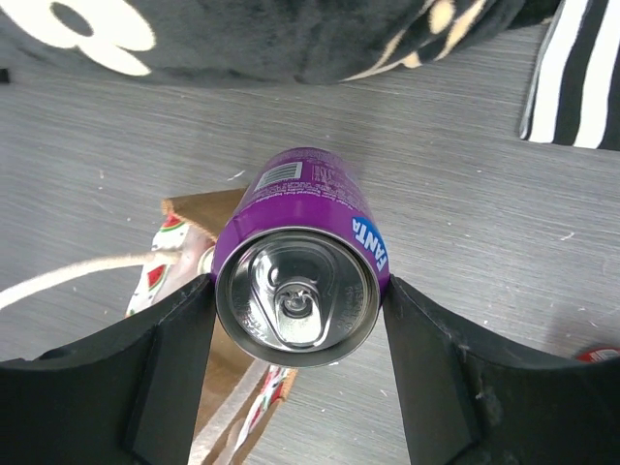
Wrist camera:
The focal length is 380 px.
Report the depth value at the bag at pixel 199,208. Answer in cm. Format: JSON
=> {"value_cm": 30.4}
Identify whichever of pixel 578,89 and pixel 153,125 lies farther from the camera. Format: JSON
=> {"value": "pixel 153,125"}
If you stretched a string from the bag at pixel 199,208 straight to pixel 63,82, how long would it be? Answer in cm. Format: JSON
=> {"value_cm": 32.6}
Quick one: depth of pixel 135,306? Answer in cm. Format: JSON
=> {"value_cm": 32.1}
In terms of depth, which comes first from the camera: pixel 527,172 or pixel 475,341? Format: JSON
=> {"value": "pixel 475,341"}
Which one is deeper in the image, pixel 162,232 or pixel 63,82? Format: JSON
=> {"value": "pixel 63,82"}
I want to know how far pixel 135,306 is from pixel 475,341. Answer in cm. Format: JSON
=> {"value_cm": 30.2}
